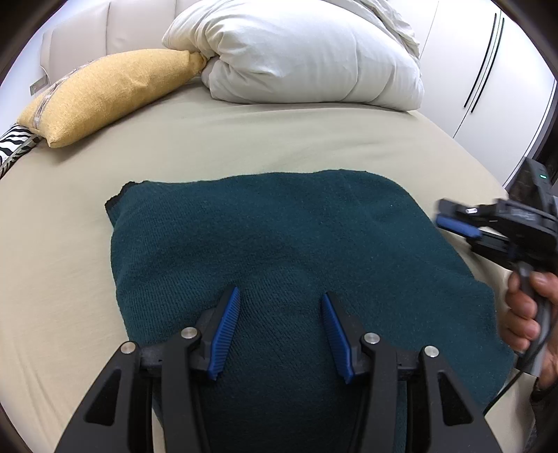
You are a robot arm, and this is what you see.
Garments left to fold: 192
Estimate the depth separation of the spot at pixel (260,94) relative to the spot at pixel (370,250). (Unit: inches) Approx. 5.1 inches
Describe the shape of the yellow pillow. Roughly rectangular and puffy
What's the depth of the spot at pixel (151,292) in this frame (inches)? Approx. 3.7 inches
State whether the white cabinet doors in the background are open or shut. The white cabinet doors are shut.
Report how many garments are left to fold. There are 192 garments left to fold.
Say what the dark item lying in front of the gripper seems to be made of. It seems to be made of a soft knit fabric.
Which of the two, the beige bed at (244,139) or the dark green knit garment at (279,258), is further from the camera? The beige bed
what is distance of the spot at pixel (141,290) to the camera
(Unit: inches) Approx. 3.7 inches
